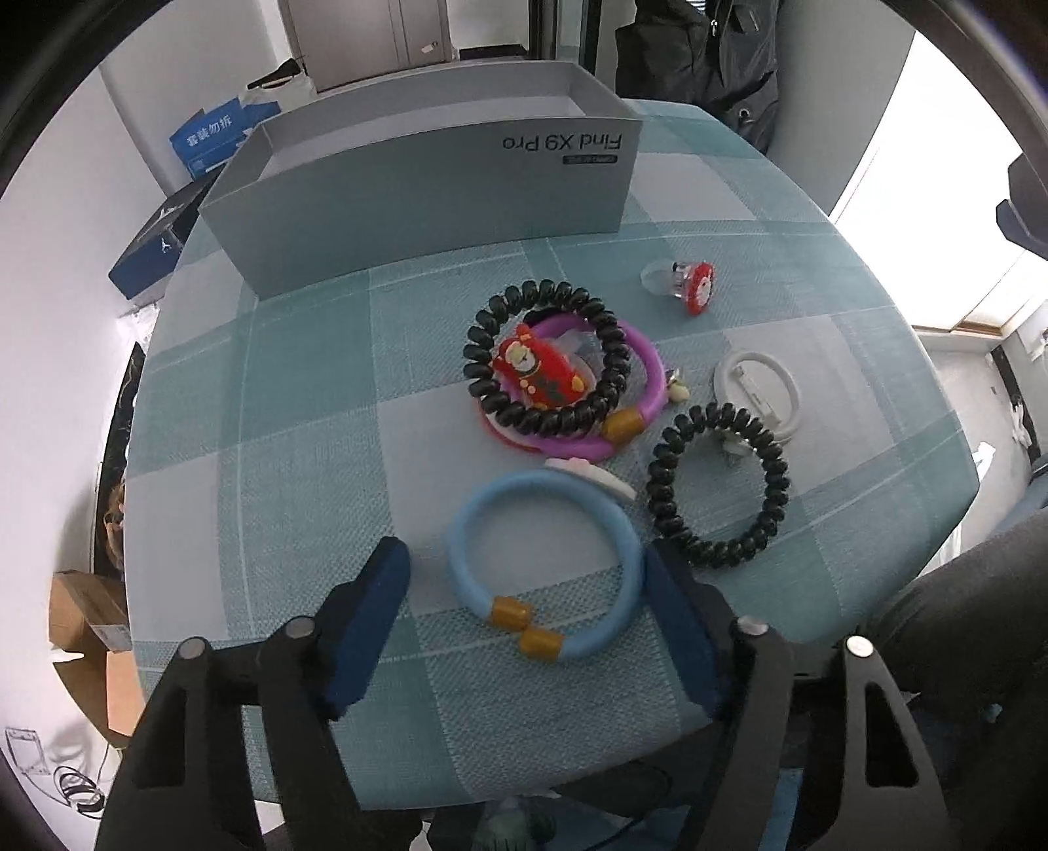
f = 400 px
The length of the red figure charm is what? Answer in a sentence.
From one end to the other, the red figure charm is roughly 2.6 cm.
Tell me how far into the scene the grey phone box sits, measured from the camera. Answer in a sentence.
From the viewpoint of this photo, the grey phone box is 13.4 cm away.
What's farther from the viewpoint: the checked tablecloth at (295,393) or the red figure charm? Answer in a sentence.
Of the pair the checked tablecloth and the red figure charm, the one farther out is the checked tablecloth.
